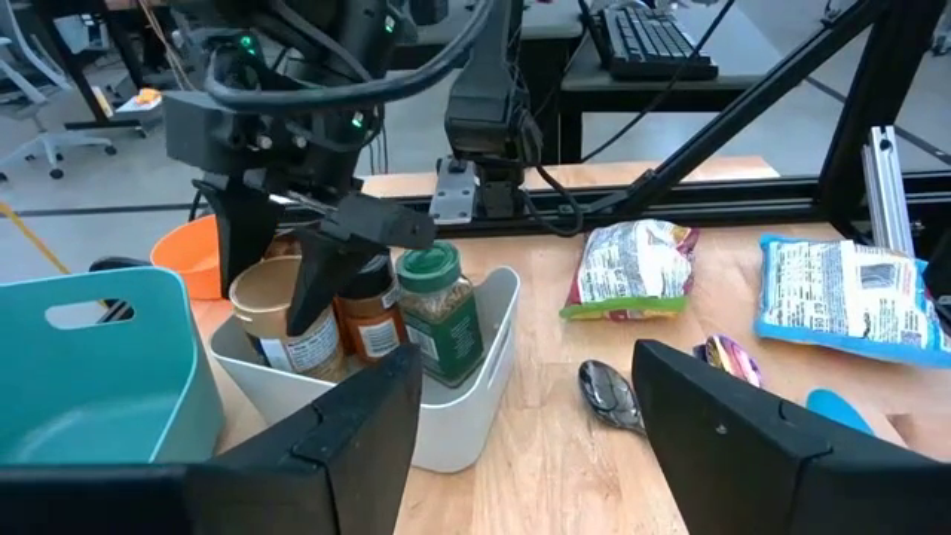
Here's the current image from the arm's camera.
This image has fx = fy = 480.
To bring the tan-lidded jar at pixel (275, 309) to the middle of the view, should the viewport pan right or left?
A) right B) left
B
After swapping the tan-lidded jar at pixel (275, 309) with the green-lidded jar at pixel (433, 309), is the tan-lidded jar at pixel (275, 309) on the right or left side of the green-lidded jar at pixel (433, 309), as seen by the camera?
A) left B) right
B
